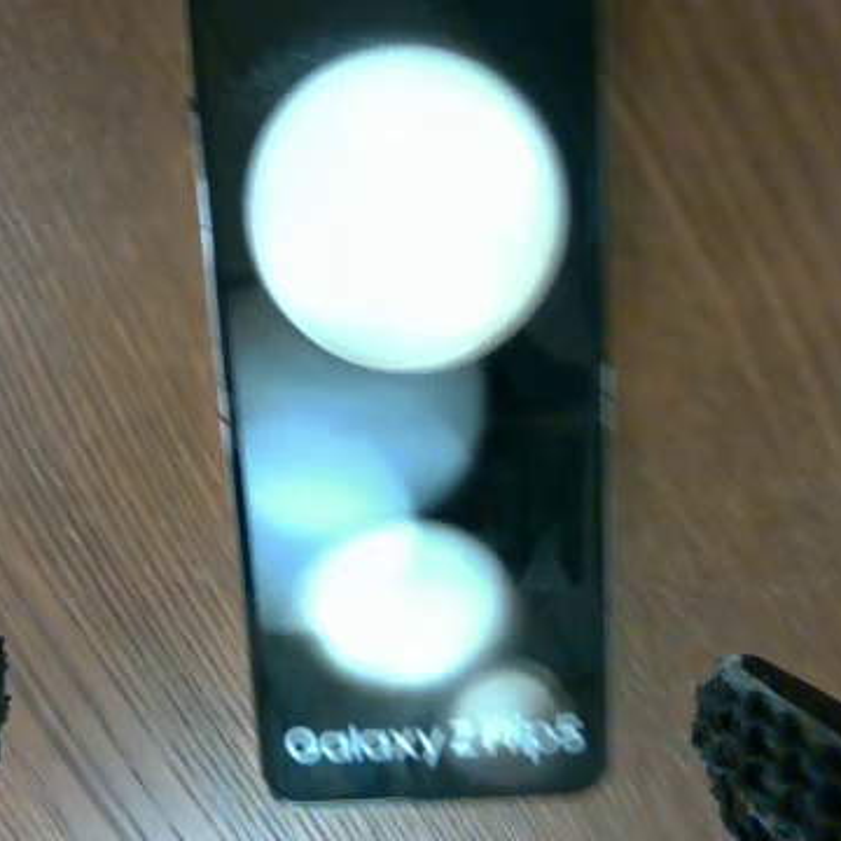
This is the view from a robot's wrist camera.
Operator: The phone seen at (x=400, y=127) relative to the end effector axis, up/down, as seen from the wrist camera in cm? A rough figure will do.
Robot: 6 cm up relative to the gripper axis.
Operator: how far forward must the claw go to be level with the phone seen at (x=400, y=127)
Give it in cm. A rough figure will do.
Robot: Estimated 8 cm.
